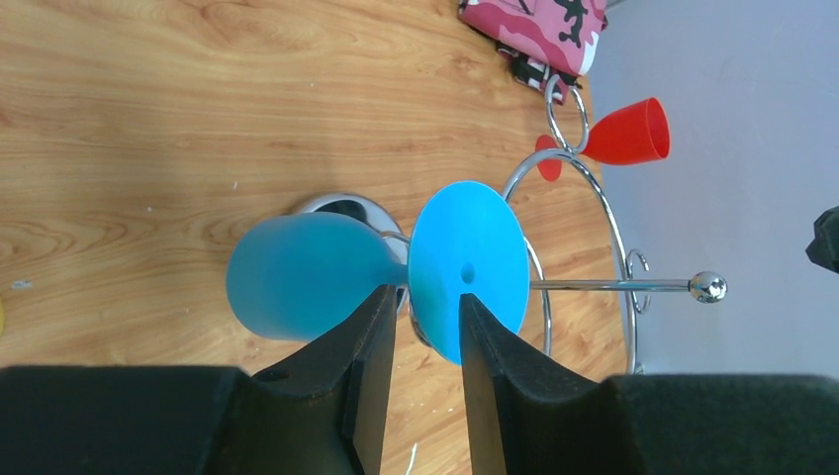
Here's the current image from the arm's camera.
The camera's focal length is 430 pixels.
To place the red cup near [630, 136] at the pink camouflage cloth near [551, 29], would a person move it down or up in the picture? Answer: up
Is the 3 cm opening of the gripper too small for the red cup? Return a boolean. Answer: true
